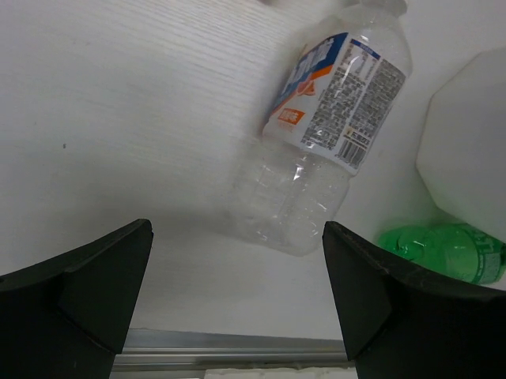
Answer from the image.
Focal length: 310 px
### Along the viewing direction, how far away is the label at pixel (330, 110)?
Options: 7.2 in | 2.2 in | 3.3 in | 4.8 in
7.2 in

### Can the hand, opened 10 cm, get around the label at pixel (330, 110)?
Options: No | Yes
Yes

